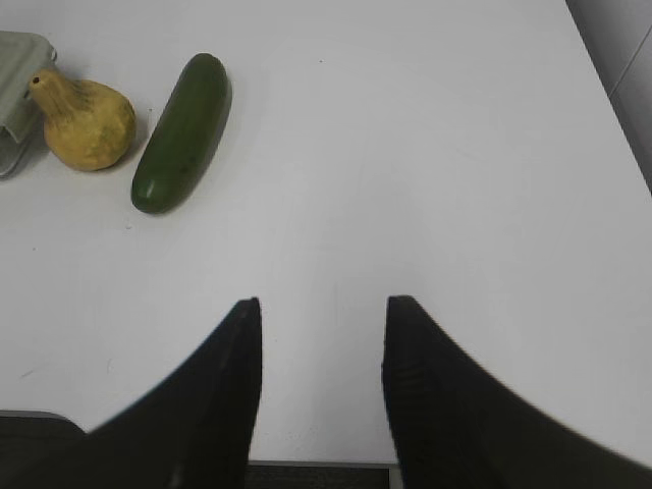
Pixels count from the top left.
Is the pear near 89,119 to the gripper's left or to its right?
Hmm, left.
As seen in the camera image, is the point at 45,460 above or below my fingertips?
In the camera image, the point at 45,460 is below the fingertips.
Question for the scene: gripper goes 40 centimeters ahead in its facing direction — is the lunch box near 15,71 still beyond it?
no
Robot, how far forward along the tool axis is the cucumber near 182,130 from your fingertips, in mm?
Approximately 316 millimeters.
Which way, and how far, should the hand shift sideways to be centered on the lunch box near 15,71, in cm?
Something like 24.8 centimeters to the left.
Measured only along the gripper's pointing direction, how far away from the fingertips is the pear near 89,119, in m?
Around 0.300 meters to go.
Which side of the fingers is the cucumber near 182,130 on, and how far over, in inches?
For the cucumber near 182,130: 4.4 inches to the left.
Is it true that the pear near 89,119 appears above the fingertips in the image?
Yes.
